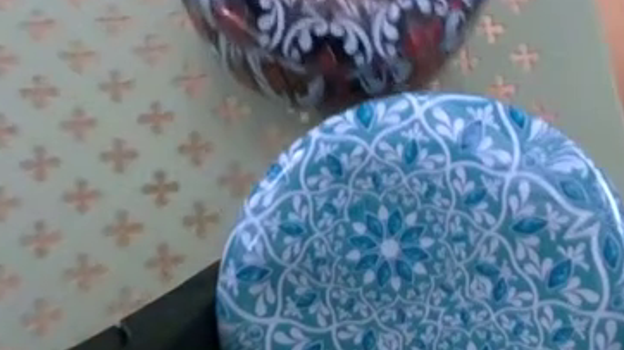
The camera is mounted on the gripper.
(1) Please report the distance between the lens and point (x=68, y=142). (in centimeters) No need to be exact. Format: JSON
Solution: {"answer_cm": 13}
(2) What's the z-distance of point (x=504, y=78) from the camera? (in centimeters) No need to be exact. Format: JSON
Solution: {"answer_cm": 13}
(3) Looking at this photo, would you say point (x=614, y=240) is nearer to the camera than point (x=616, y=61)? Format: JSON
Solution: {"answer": true}
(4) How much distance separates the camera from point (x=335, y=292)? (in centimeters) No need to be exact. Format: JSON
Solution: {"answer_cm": 8}
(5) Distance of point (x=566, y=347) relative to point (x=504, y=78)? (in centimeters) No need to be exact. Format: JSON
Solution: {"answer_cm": 8}
